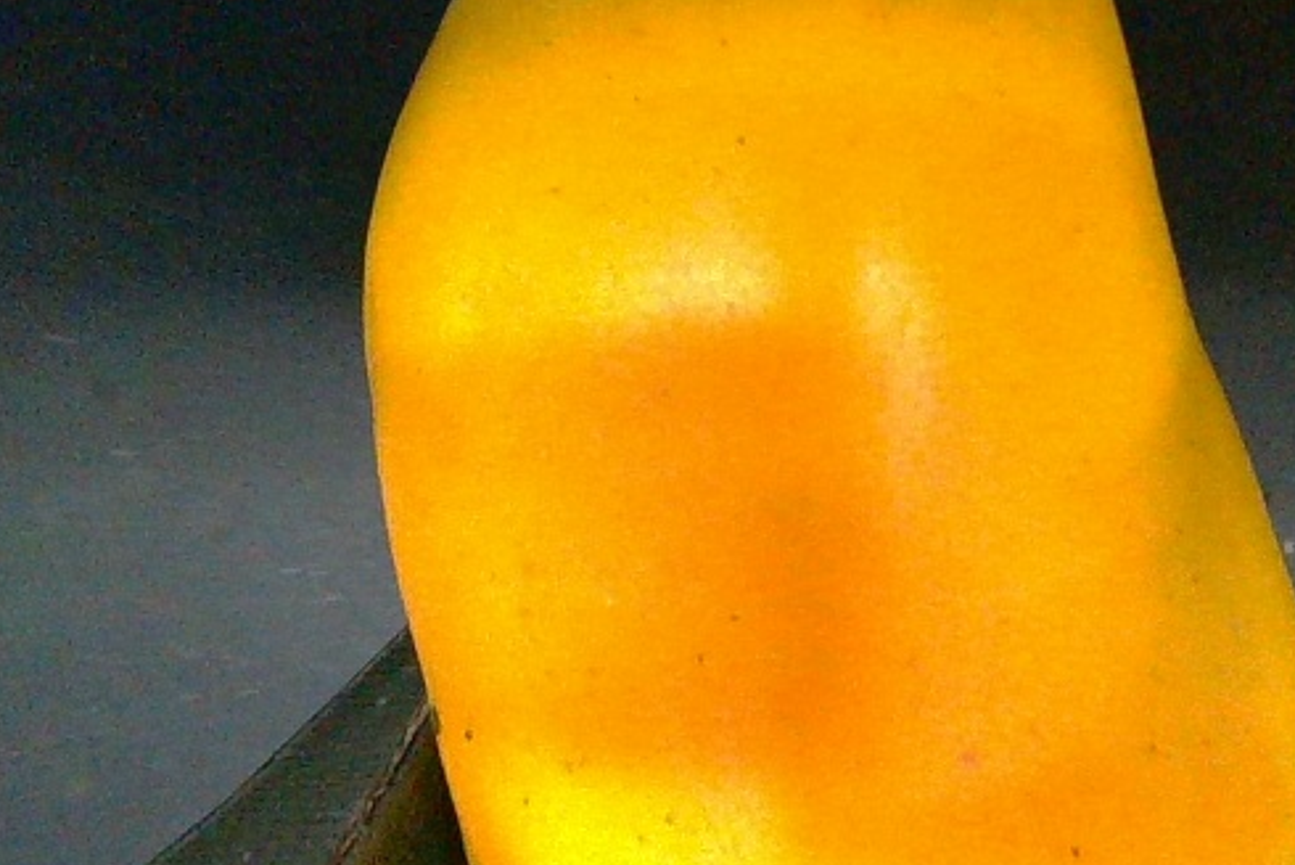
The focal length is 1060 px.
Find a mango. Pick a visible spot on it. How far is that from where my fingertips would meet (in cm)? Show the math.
Where the fingertips would meet: at (860, 582), depth: about 10.0 cm
Mango: at (828, 363), depth: about 6.1 cm
Ahead = object depth - fingertip depth = 6.1 - 10.0 = -3.9 cm
Right of the fingertips: about -0.5 cm
Down from the fingertips: about -2.1 cm
Distance = sqrt(ahead^2 + right^2 + down^2) = sqrt((-3.9)^2 + (-0.5)^2 + (-2.1)^2) = 4.5 cm
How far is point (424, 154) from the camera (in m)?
0.069
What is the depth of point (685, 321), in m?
0.062
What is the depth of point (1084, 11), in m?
0.069
